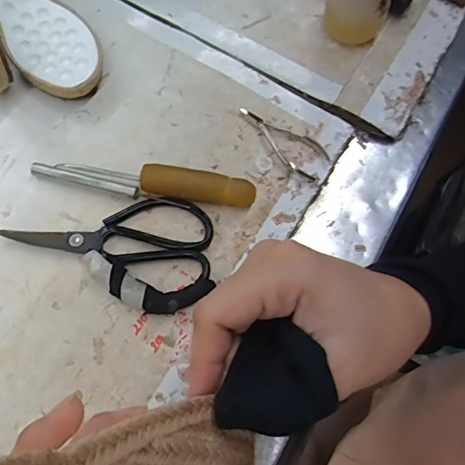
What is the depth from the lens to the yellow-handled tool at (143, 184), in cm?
40.5
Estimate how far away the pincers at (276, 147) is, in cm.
44.1
